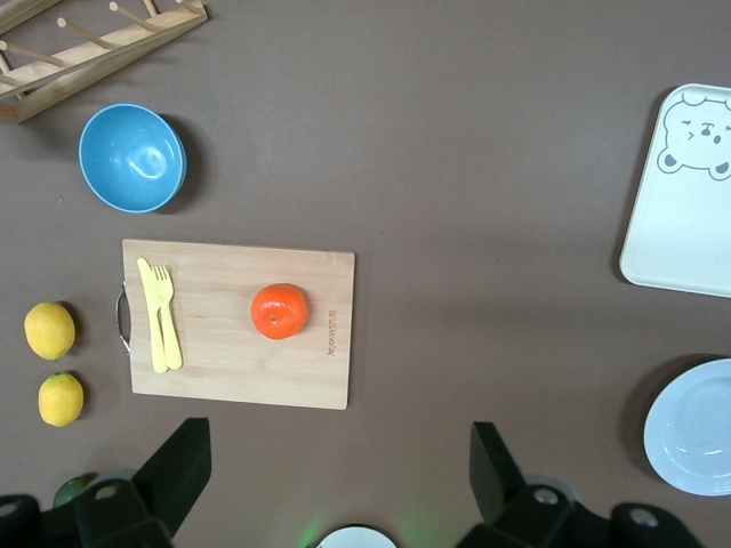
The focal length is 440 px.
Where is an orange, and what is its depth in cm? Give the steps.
Pixel: (280, 313)
Endpoints: (253, 319), (306, 302)
Size in pixels = √((306 − 253)² + (319 − 302)²) = 56 px
True size ≈ 7.4 cm
Distance from the camera = focal length × true size / size in pixels = 440 × 7.4 / 56 = 58.1 cm
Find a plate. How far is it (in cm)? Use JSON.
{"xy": [689, 417], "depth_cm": 65.5}
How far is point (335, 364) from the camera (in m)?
0.656
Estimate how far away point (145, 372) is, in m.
0.670
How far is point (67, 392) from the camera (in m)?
0.660
